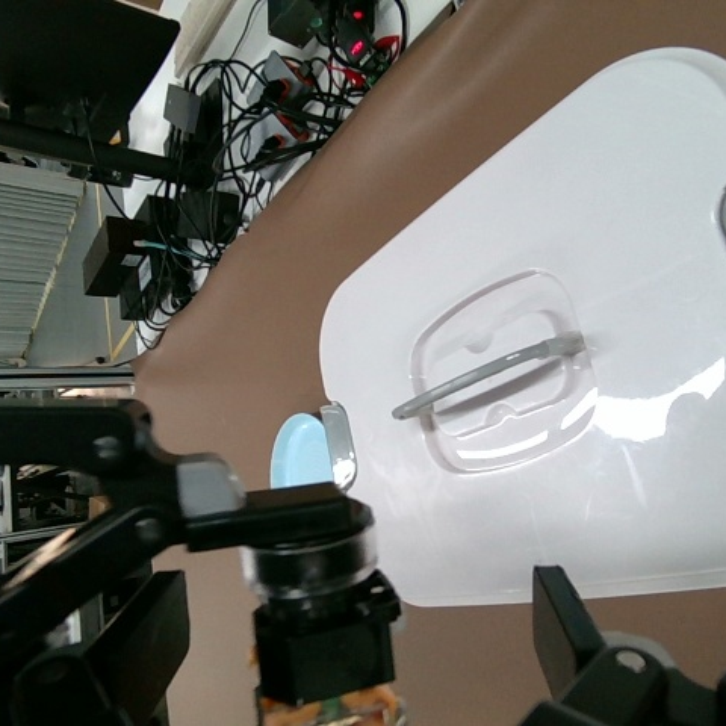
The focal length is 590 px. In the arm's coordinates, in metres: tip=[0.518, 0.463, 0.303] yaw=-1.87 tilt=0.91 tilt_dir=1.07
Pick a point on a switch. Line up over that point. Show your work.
Switch: at (318, 626)
Spot straight below the gripper: (359, 578)
Error right in the image ~ 0.001 m
Error up in the image ~ -0.009 m
Image right, in the arm's axes = (cos(yaw), sin(yaw)) = (cos(-1.87), sin(-1.87)) = (-0.295, -0.956)
Image up, in the arm's axes = (-sin(yaw), cos(yaw)) = (0.956, -0.295)
Move = error right * image right + error up * image up = 0.001 * (-0.295, -0.956) + (-0.009) * (0.956, -0.295) = (-0.009, 0.002) m
Target = tip + move = (0.518, 0.463) + (-0.009, 0.002) = (0.509, 0.465) m
Distance to move = sqrt((-0.009)**2 + 0.002**2) = 0.009 m
Lined up already (within 0.02 m)? 0.009 < 0.02, so yes
